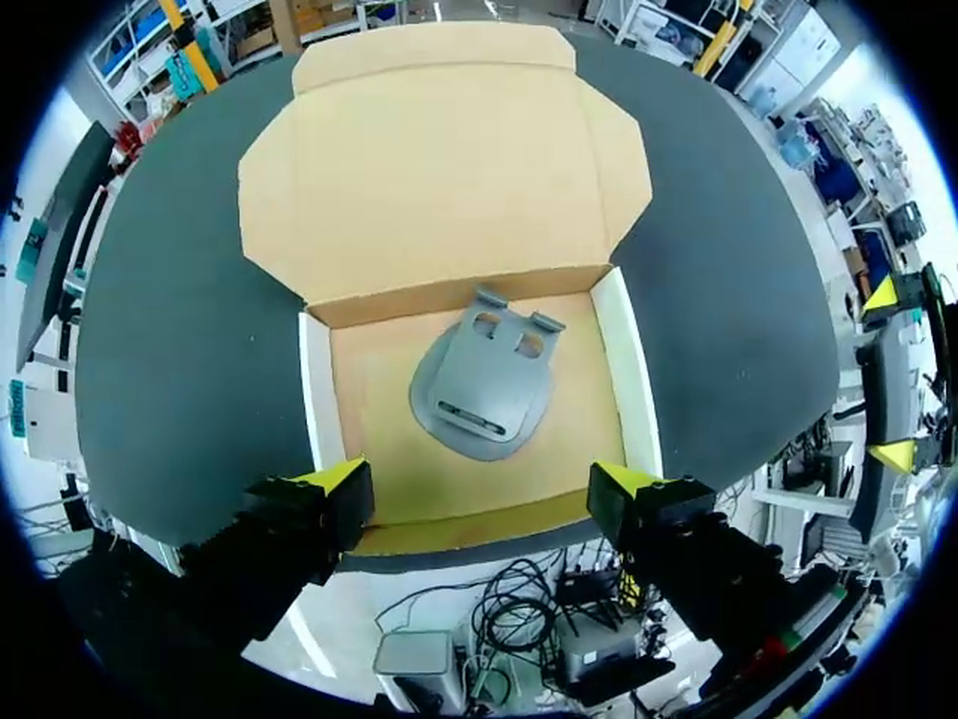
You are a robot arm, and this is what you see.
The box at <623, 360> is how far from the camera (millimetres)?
It's about 185 millimetres away.

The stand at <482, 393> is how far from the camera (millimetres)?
It's about 177 millimetres away.

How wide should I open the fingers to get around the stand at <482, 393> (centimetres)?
Roughly 8.1 centimetres.

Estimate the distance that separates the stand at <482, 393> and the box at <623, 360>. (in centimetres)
roughly 9.0 centimetres

